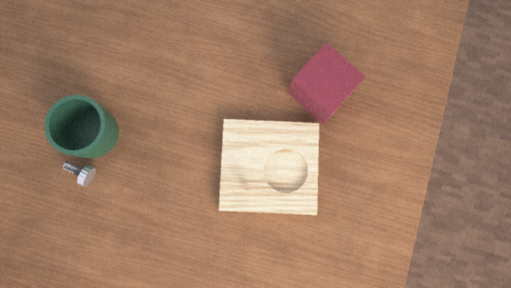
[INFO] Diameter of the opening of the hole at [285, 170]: 5.1 centimeters
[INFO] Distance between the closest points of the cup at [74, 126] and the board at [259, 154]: 12.3 centimeters
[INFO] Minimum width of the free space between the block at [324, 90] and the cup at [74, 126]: 20.4 centimeters
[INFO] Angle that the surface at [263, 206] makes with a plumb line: 90 degrees
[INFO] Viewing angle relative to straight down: 8 degrees
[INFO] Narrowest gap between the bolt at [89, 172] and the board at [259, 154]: 14.4 centimeters
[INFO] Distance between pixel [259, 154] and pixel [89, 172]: 19.2 centimeters
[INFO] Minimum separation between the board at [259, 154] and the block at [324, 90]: 0.5 centimeters
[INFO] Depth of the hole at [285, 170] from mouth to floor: 0.6 centimeters
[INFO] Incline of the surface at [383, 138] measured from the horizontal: 0 degrees
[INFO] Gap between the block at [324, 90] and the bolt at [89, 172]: 24.0 centimeters
